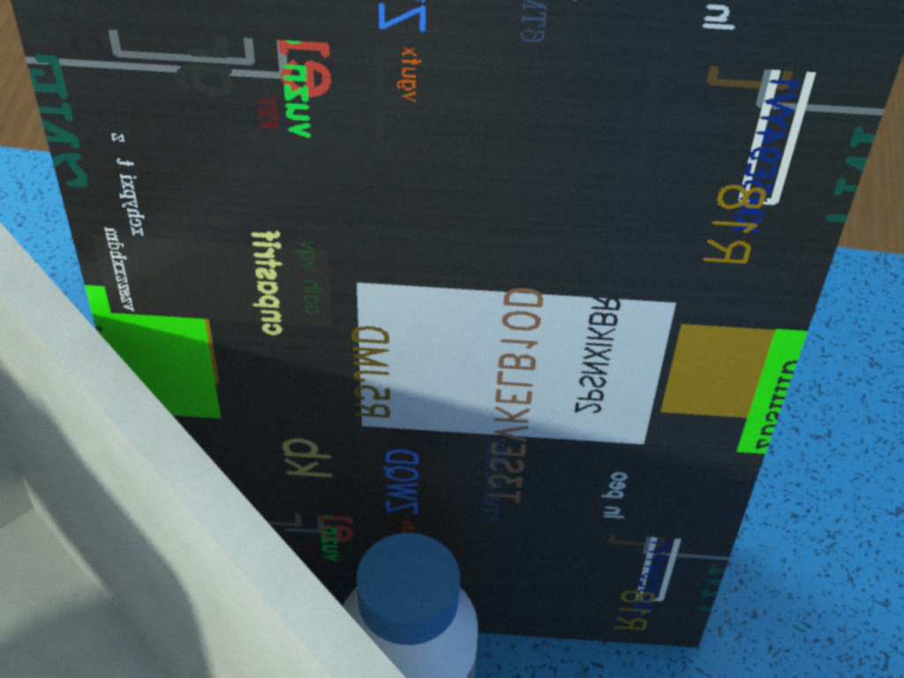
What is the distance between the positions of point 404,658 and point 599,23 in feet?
0.674

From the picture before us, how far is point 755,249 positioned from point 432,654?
0.515 ft

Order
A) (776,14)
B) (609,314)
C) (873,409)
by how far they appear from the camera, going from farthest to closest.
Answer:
(873,409), (609,314), (776,14)

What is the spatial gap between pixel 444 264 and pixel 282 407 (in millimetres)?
81

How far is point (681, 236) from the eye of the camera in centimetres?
35.5

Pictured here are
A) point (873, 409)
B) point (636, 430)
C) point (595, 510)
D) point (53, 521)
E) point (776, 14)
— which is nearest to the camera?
point (776, 14)

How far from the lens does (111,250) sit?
1.220 ft

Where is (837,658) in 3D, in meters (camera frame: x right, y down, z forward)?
(0.138, 0.114, 0.520)

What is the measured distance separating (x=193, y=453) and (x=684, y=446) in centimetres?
14.5

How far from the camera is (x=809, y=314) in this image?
0.375 m

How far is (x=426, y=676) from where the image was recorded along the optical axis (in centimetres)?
43.1

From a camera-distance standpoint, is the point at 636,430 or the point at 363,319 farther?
the point at 636,430

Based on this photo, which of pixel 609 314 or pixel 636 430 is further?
pixel 636 430

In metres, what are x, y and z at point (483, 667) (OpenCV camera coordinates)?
(0.011, 0.116, 0.514)

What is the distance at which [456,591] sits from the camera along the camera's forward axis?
42.0 cm

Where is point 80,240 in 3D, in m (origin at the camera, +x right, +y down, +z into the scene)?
(-0.094, -0.025, 0.370)

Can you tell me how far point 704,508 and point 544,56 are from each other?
186 mm

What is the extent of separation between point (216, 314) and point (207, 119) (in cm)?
7.1

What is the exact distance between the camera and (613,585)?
49.0cm

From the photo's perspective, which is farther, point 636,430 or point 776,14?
point 636,430

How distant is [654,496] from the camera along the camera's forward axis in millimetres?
446

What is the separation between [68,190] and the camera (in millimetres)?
356

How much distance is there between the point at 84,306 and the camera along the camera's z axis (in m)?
0.613
